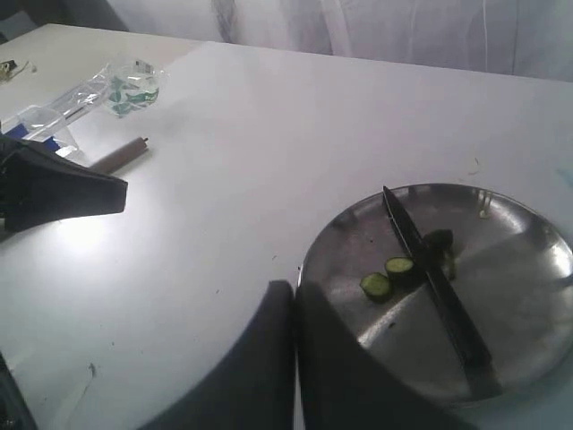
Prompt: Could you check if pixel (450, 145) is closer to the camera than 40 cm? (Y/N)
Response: N

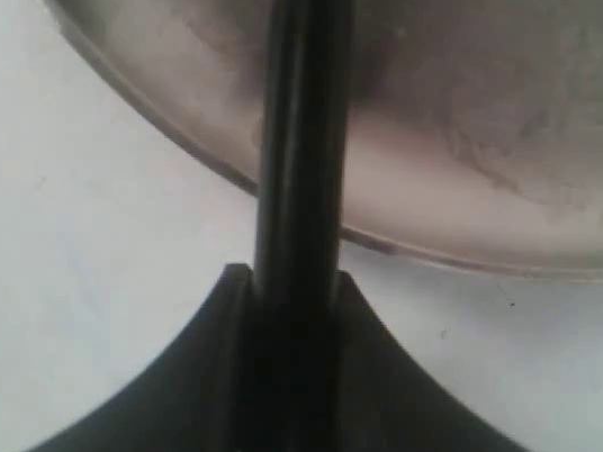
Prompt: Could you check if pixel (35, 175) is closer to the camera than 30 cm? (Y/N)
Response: Y

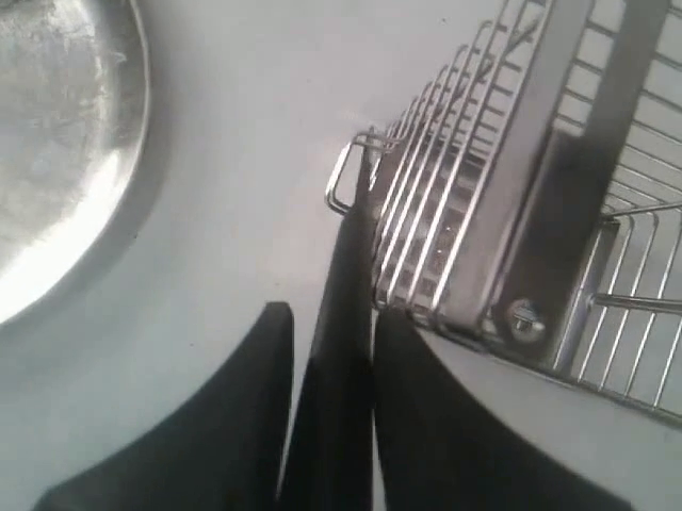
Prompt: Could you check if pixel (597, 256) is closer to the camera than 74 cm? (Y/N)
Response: Y

